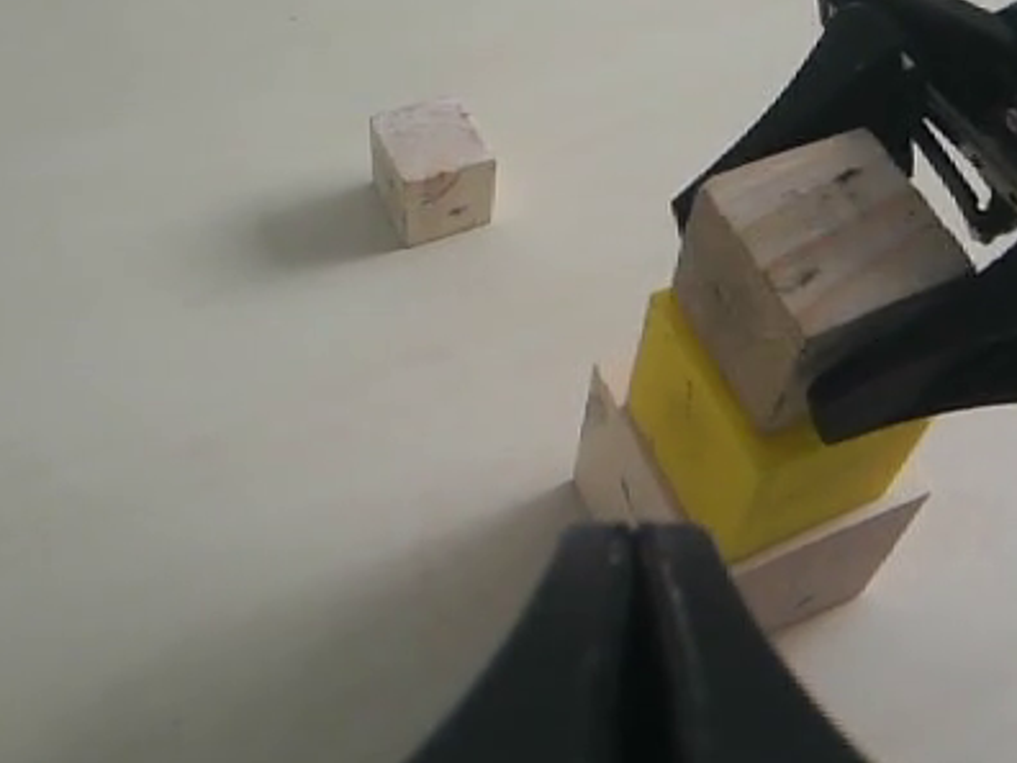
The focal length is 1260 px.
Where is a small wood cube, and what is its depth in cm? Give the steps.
Position in the image: (435, 165)
Edges: (417, 104), (451, 233)
Size in pixels = sqrt((451 - 417)^2 + (233 - 104)^2) = 133 px
True size ≈ 5.4 cm
Distance = focal length * true size / size in pixels = 1260 * 5.4 / 133 = 51.2 cm
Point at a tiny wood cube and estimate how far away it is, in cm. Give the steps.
Position in the image: (805, 237)
Edges: (702, 342), (904, 178)
Size in pixels = sqrt((904 - 702)^2 + (342 - 178)^2) = 260 px
True size ≈ 6.6 cm
Distance = focal length * true size / size in pixels = 1260 * 6.6 / 260 = 32.0 cm
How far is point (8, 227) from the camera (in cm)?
49.9
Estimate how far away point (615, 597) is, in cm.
9.9
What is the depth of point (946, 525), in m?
0.469
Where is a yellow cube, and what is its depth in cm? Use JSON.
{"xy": [753, 486], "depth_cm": 32.3}
